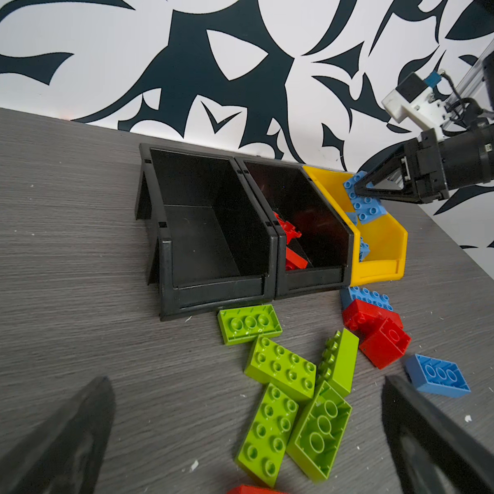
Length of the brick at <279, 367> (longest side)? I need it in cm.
I'd guess 6.6 cm.
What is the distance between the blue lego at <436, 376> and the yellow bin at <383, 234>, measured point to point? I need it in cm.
Roughly 19.3 cm.
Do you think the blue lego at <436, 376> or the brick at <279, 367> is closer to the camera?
It looks like the brick is nearer.
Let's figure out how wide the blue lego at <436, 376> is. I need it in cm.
The blue lego at <436, 376>: about 4.1 cm.
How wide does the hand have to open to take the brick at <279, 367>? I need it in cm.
Looks like 3.3 cm.
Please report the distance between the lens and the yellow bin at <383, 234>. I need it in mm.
434 mm.
